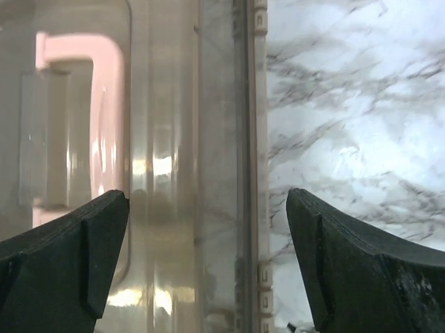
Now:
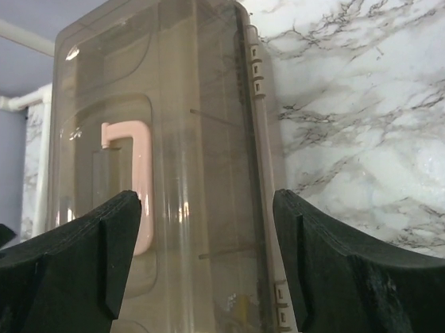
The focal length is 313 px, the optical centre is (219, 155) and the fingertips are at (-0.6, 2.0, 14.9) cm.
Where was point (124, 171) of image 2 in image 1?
[75, 108]
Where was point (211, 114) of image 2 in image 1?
[213, 44]
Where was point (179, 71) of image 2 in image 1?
out of view
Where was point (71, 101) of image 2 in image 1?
out of view
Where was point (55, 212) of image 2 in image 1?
out of view
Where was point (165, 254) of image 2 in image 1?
[141, 231]
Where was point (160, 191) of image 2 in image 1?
[139, 143]
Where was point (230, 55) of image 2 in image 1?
out of view
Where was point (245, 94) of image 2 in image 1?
[243, 27]
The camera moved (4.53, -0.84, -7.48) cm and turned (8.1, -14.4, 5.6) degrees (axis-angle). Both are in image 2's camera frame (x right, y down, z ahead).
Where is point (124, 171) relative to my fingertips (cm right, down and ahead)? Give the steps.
Match in image 1: (75, 108)
Lens distortion: small
With the camera's turn undone = (75, 108) rotated by (-8.1, 14.4, -5.6) degrees = (161, 164)
Disparity in x = 161 - 124 = 37 px
Pixels from centre = 161 - 219 = -58 px
Depth = (focal length * move right - pixels from centre * move ahead) / disparity = (313 * 4.53 - (-58) * (-7.48)) / 37 = (1417.89 - 433.84) / 37 = 984.05 / 37 = 26.6 cm
Right of the camera = (x - centre x) * depth / focal length = (124 - 219) * 26.6 / 313 = -8.1 cm
Down from the camera = (y - centre y) * depth / focal length = (171 - 155) * 26.6 / 313 = 1.4 cm
Offset = (right, down, depth) - fingertips = (-8.1, 1.4, 26.6) - (-0.6, 2.0, 14.9) = (-7.5, -0.6, 11.7) cm
Would the fingertips close on that exact spot? no
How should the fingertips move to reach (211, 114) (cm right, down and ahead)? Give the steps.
Match in image 1: (213, 44)
Lens distortion: small
With the camera's turn undone = (213, 44) rotated by (-8.1, 14.4, -5.6) degrees = (283, 87)
Disparity in x = 283 - 211 = 72 px
Pixels from centre = 283 - 219 = 64 px
Depth = (focal length * move right - pixels from centre * move ahead) / disparity = (313 * 4.53 - 64 * (-7.48)) / 72 = (1417.89 - (-478.72)) / 72 = 1896.61 / 72 = 26.3 cm
Right of the camera = (x - centre x) * depth / focal length = (211 - 219) * 26.3 / 313 = -0.7 cm
Down from the camera = (y - centre y) * depth / focal length = (114 - 155) * 26.3 / 313 = -3.4 cm
Offset = (right, down, depth) - fingertips = (-0.7, -3.4, 26.3) - (-0.6, 2.0, 14.9) = (-0.1, -5.4, 11.4) cm
Would the fingertips close on that exact spot? no
